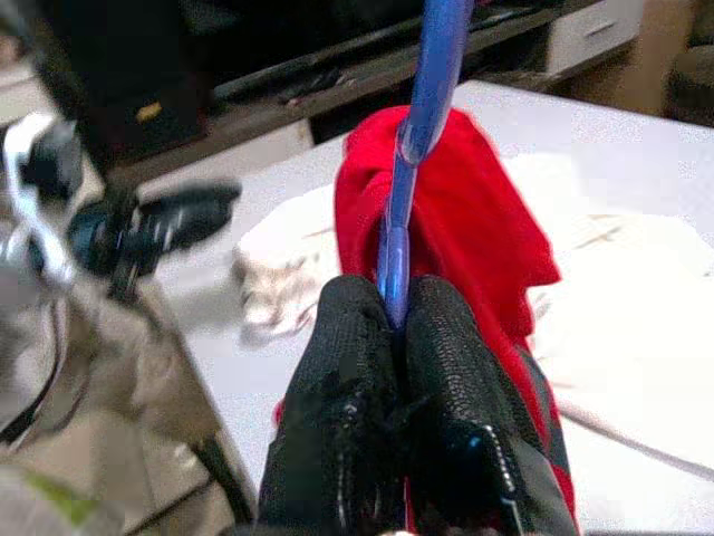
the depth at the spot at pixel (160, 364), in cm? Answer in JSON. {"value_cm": 64}
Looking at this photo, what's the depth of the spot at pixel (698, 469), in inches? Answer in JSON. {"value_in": 11}
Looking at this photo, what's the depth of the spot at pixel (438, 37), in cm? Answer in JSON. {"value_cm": 6}
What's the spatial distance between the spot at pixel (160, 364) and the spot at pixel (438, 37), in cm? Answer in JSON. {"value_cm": 66}
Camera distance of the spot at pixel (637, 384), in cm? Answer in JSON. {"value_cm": 32}
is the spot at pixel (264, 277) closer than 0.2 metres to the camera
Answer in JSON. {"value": false}
